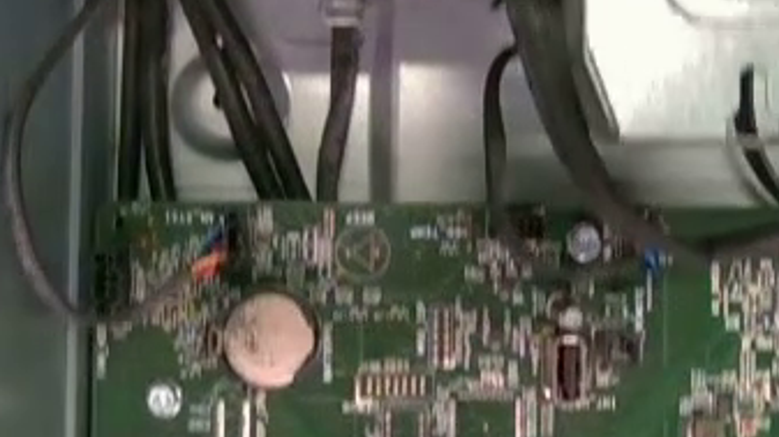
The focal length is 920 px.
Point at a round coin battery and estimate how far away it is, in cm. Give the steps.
Location: (273, 338)
Edges: (234, 373), (301, 306)
Apparent size = √((301 − 234)² + (373 − 306)²) = 95 px
Physical size ≈ 2.1 cm
Depth = focal length × physical size / apparent size = 920 × 2.1 / 95 = 20.3 cm
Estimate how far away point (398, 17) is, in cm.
22.5
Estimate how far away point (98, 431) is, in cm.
20.5
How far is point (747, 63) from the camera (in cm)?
13.0
